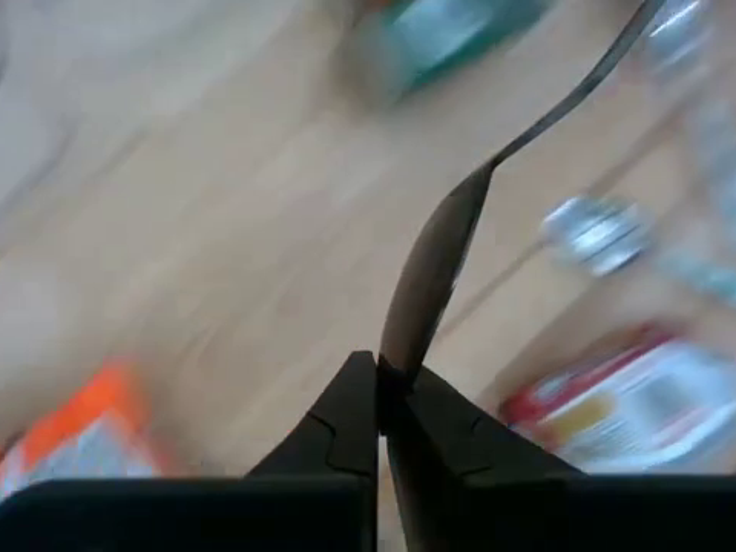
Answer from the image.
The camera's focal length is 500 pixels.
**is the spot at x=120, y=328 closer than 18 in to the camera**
Yes.

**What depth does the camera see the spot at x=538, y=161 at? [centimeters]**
31.0 cm.

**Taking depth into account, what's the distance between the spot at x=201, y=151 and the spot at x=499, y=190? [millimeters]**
172 mm.

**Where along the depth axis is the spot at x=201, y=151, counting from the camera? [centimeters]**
25.0 cm.

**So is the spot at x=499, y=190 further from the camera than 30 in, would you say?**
No.

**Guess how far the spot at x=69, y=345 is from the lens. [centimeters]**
23.4 cm.

